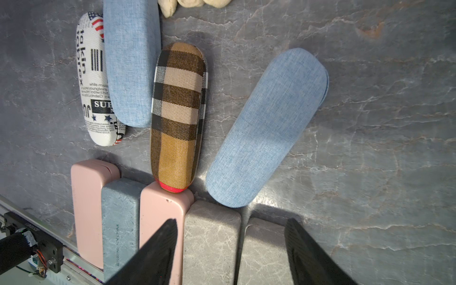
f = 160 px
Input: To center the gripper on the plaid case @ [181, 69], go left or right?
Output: Left.
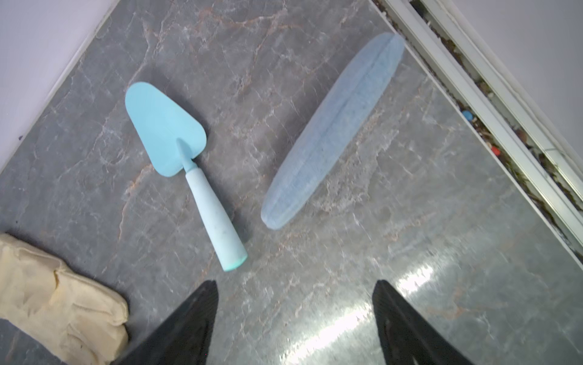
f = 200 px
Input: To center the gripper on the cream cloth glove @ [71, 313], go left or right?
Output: Left.
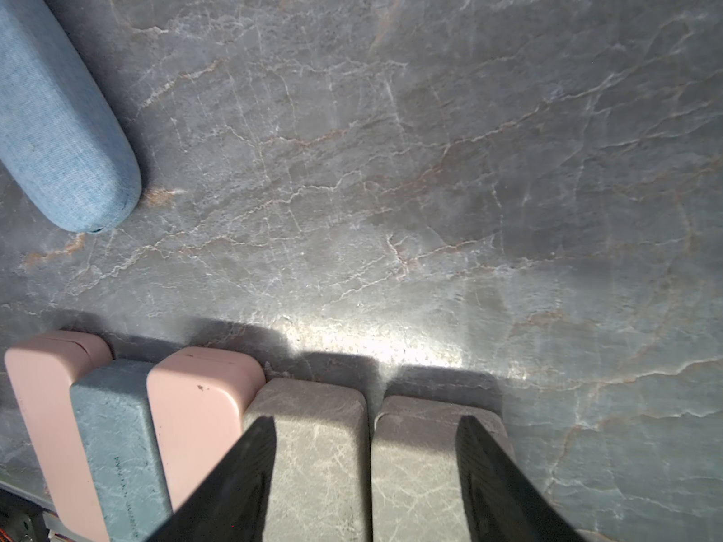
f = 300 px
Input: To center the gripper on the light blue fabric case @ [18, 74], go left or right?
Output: Left.
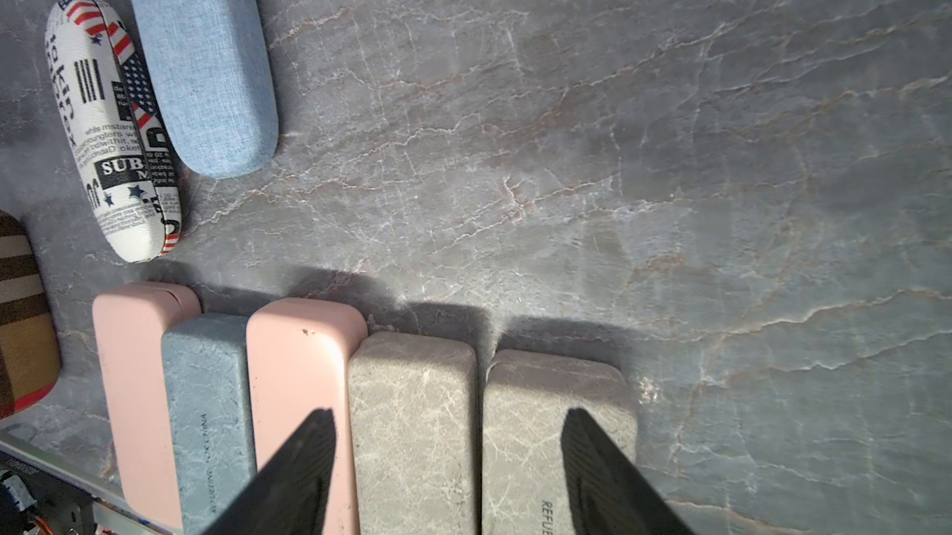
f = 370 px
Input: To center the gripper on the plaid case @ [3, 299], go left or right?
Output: Left.
